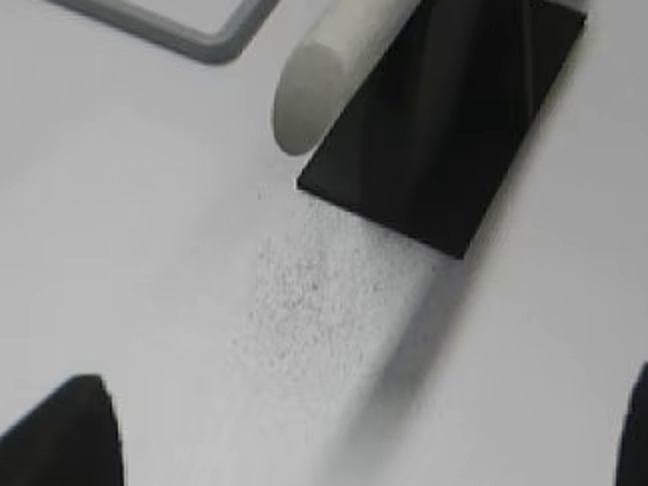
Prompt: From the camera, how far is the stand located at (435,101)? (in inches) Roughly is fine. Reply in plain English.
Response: The depth is 14 in.

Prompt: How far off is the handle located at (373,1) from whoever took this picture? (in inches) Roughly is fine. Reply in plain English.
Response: Close to 11 in.

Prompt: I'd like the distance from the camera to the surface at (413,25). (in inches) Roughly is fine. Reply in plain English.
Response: 12 in or so.

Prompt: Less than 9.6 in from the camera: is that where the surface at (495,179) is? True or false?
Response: False

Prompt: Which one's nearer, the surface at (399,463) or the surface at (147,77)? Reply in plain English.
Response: The surface at (399,463) is nearer.

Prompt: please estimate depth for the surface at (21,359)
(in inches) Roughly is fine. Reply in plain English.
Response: I'd say 15 in.

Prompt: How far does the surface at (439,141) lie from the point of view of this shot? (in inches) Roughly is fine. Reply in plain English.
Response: Depth: 16 in.

